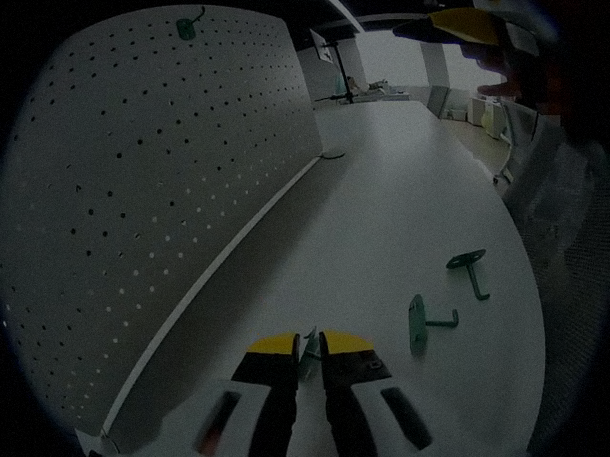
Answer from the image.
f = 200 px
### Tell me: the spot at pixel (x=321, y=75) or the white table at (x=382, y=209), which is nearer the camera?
the white table at (x=382, y=209)

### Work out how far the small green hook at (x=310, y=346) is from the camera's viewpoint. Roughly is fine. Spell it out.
thirteen centimetres

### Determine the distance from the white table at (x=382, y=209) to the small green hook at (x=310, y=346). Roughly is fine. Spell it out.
nineteen centimetres

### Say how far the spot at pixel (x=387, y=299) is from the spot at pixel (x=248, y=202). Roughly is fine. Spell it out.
twenty-two centimetres

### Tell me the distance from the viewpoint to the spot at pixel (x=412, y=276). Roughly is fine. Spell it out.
sixteen centimetres

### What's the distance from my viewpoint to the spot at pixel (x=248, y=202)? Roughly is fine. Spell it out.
twenty-eight centimetres

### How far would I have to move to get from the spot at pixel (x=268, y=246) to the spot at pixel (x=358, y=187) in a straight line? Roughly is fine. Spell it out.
seventeen centimetres

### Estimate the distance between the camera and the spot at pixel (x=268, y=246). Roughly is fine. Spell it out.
twenty-five centimetres

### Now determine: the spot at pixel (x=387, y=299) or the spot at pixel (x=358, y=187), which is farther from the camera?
the spot at pixel (x=358, y=187)

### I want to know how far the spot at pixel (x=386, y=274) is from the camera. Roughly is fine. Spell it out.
seventeen centimetres

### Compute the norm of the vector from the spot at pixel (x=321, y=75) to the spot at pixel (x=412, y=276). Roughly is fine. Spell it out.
five hundred fifty-two centimetres

